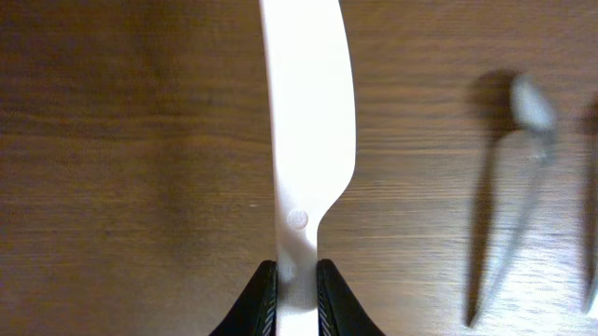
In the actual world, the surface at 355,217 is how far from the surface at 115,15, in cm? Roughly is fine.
14 cm

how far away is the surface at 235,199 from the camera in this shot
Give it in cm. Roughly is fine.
15 cm

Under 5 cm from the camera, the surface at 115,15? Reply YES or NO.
NO

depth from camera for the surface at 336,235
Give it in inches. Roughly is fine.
6 in

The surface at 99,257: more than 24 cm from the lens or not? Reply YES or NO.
NO

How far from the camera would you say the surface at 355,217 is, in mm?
153 mm

